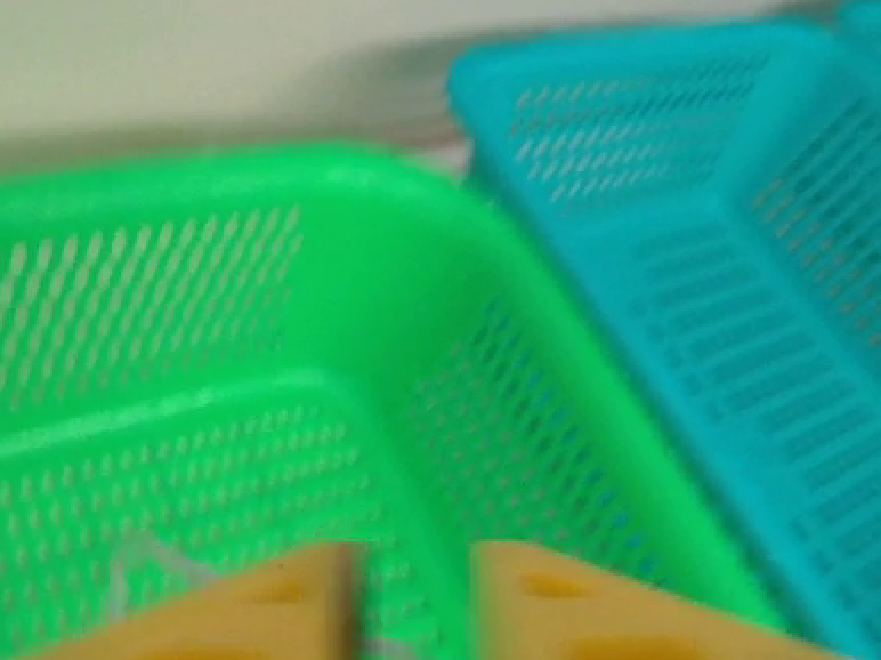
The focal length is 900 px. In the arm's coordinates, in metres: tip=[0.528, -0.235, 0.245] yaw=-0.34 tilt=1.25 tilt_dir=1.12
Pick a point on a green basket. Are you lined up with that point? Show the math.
Green basket: pixel (236, 357)
Going straight down, the gripper lands: below the picture
Gap right in the picture ≈ -0.008 m
Gap up in the picture ≈ 0.163 m
Picture right, in the arm's axes = (cos(yaw), sin(yaw)) = (cos(-0.34), sin(-0.34)) = (0.943, -0.333)
Picture up, in the arm's axes = (-sin(yaw), cos(yaw)) = (0.333, 0.943)
Move = gap right × picture right + gap up × picture up = -0.008 × (0.943, -0.333) + 0.163 × (0.333, 0.943) = (0.047, 0.156) m
New position = tip + move = (0.528, -0.235) + (0.047, 0.156) = (0.575, -0.079) m
Distance to move = √(0.047² + 0.156²) = 0.163 m
Lined up (within 0.02 m)? 0.163 ≥ 0.02, so no
